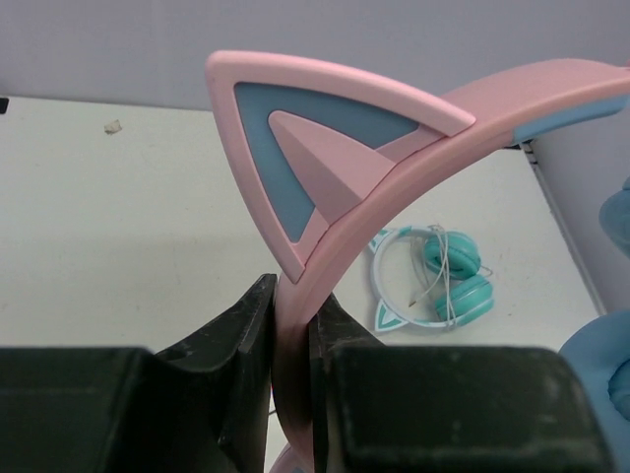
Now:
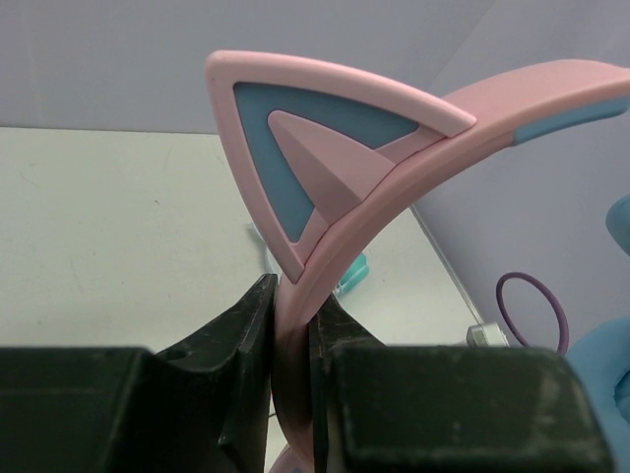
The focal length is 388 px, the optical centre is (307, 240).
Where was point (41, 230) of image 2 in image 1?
[152, 213]
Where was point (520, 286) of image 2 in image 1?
out of view
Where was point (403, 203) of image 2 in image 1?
moved
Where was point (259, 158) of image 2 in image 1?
moved
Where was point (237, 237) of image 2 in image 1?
hidden
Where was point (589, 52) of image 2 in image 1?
out of view
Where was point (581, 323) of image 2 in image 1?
out of view
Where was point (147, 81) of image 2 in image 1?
hidden
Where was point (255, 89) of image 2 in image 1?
moved
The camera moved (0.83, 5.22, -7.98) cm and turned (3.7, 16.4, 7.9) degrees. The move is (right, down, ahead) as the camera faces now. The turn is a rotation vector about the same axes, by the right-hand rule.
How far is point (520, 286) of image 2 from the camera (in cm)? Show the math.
Same point in image 1: out of view, so can't triangulate
Depth ≈ 82.3 cm
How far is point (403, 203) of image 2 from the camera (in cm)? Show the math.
Same point in image 1: it moved, so can't triangulate
Depth ≈ 8.5 cm
